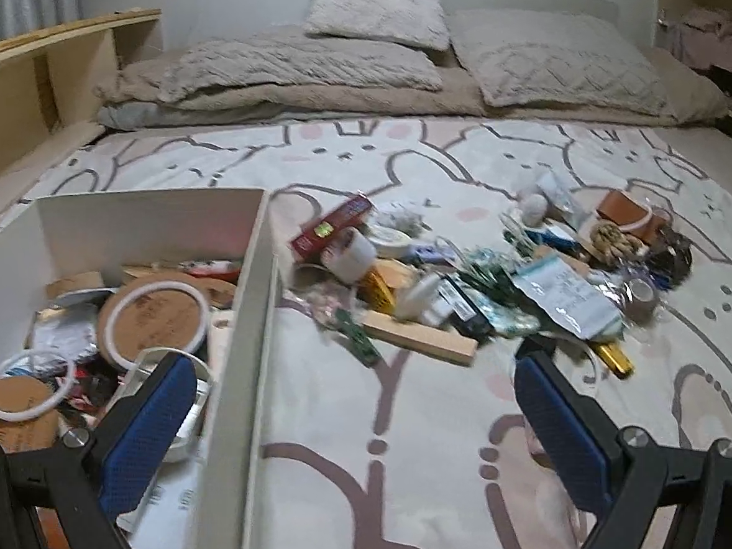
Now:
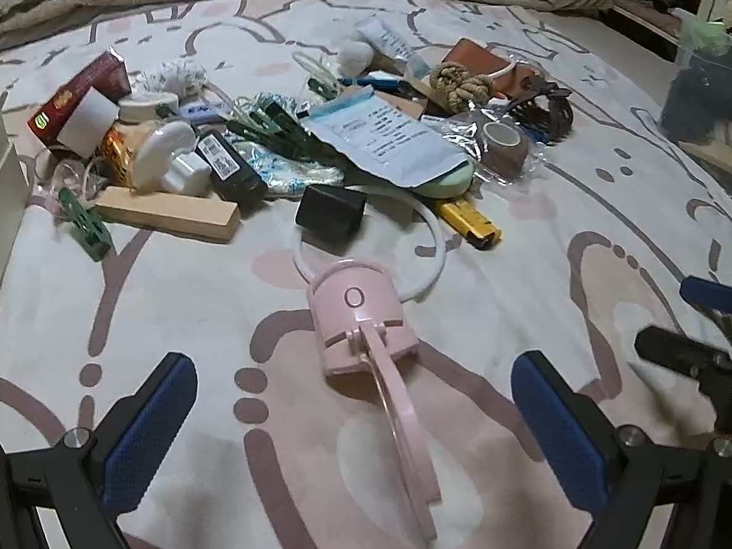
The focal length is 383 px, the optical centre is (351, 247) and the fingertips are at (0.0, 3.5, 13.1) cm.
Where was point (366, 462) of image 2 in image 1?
[551, 504]
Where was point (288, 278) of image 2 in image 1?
[508, 393]
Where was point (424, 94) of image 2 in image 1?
[588, 251]
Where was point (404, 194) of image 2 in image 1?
[578, 340]
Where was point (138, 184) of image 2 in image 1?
[400, 315]
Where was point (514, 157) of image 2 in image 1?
[647, 308]
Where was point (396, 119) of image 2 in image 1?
[575, 281]
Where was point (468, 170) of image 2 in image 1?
[619, 323]
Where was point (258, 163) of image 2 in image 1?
[483, 308]
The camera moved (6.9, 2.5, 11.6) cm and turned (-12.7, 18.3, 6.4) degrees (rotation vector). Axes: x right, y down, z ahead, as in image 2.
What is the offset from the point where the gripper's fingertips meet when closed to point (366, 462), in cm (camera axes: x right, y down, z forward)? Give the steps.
Match in image 1: (551, 504)
Lens distortion: too large to triangulate
Depth by eye: about 12.7 cm
Right of the camera: about 0.5 cm
Down from the camera: about 8.1 cm
From the fingertips = (right, down, depth) - fingertips = (0.5, 8.1, 12.7) - (0.0, 3.5, 13.1) = (0.5, 4.6, -0.4) cm
If I closed now, would that point be between the fingertips? no
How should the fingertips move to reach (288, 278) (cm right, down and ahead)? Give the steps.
Match in image 1: (508, 393)
Lens distortion: too large to triangulate
Depth by eye: about 18.5 cm
Right of the camera = (x - centre x) * depth / focal length = (288 - 351) * 18.5 / 383 = -3.0 cm
Down from the camera = (y - centre y) * depth / focal length = (278 - 247) * 18.5 / 383 = 1.5 cm
From the fingertips = (right, down, depth) - fingertips = (-3.0, 1.5, 18.5) - (0.0, 3.5, 13.1) = (-3.0, -2.0, 5.4) cm
If I closed now, would that point be between the fingertips? no
